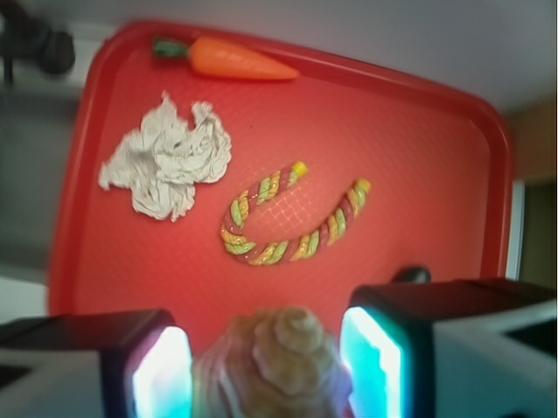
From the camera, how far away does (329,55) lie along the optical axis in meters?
0.244

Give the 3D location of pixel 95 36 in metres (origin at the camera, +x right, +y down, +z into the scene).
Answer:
(-0.149, -0.156, 0.236)

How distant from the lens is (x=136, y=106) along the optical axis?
237 mm

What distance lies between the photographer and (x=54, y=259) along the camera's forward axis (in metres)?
0.221

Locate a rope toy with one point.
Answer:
(277, 252)

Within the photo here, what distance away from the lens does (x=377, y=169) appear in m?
0.257

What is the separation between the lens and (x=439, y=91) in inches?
10.05

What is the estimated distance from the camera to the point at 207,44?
0.227 metres

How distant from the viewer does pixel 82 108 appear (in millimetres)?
226

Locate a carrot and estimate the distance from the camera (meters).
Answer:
[230,57], 0.230 meters

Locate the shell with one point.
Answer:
(280, 360)

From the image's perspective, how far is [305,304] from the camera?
0.249 meters

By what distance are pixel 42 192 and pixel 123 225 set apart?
0.077m

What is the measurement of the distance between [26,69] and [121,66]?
3.43 inches

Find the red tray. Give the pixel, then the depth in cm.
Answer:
(419,149), 26.2 cm

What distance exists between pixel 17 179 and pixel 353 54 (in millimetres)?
309

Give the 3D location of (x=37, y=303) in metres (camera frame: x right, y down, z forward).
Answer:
(-0.195, 0.078, 0.231)

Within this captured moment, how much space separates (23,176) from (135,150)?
0.111 metres
